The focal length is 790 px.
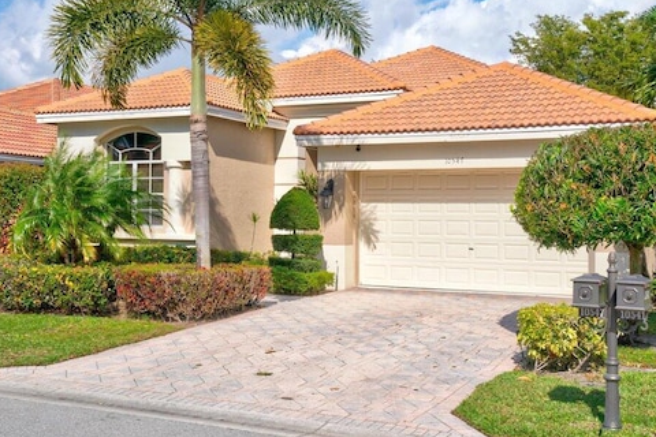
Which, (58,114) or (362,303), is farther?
(58,114)

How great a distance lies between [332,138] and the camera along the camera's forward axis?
1606 cm

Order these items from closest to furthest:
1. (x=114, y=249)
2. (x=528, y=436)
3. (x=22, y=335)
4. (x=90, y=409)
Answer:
(x=528, y=436) → (x=90, y=409) → (x=22, y=335) → (x=114, y=249)

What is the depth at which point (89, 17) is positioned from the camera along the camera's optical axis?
13.6m

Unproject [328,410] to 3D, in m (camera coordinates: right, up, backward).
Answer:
(0.01, -1.85, -7.59)

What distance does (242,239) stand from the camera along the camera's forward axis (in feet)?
60.8

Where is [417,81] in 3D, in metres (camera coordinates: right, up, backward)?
(2.44, 3.74, -21.36)

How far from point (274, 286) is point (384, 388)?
771 cm

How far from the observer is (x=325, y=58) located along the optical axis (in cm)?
2125

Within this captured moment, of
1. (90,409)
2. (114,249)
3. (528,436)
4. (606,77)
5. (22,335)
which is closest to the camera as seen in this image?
(528,436)

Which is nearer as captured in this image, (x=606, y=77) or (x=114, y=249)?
(x=114, y=249)

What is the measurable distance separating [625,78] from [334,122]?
1558 centimetres

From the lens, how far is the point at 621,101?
1465 centimetres

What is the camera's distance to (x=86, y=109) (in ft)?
61.7

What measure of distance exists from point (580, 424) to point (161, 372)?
488 cm

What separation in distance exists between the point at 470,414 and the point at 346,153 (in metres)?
9.67

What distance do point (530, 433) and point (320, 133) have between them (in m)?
10.4

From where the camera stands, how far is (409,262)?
1638 centimetres

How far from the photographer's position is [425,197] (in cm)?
1614

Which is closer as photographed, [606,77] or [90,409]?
[90,409]

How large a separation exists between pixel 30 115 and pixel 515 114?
17.0 metres

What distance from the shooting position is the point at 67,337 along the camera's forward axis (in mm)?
11402

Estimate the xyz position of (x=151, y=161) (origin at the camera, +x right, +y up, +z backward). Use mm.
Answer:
(-4147, 1331, -18499)
